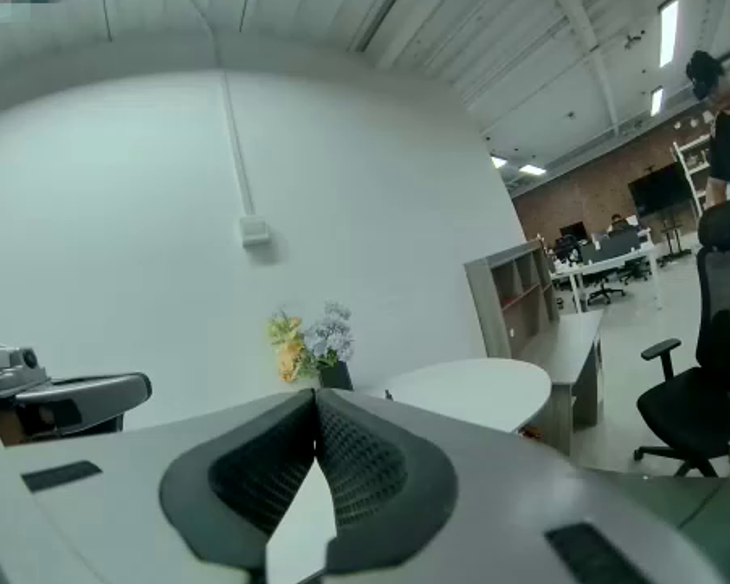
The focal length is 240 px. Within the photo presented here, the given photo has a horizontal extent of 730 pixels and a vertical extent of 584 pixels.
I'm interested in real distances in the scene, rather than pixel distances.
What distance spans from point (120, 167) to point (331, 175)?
32.30 inches

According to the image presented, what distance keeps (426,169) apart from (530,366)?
3.863 feet

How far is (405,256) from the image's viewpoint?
3.658ft

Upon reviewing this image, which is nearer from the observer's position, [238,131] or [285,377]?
[285,377]

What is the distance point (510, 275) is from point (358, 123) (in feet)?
4.03

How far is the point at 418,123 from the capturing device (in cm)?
143.2

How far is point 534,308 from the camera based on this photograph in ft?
5.25

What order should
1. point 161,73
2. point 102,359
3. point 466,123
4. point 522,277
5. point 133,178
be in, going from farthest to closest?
point 466,123 → point 522,277 → point 161,73 → point 133,178 → point 102,359

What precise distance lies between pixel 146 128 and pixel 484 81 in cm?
302.1

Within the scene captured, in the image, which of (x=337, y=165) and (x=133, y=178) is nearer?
(x=133, y=178)

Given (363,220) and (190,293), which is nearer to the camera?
(190,293)

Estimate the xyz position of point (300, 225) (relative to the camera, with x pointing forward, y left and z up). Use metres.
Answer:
(0.851, 0.234, 0.244)

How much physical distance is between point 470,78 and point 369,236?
2.37m

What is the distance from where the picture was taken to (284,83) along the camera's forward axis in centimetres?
91.5

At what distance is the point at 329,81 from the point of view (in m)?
1.08

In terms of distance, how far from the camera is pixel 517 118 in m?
2.72

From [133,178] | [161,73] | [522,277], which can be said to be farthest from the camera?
[522,277]

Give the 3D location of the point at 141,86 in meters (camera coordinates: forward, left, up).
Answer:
(0.533, 0.885, 0.849)

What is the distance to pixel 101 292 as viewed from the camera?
18.00 inches

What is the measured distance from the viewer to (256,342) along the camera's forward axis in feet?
2.33

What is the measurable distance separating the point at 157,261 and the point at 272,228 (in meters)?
0.40

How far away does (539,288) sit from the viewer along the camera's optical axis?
5.299 feet

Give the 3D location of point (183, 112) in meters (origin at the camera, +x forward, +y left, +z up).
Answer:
(0.638, 0.686, 0.706)
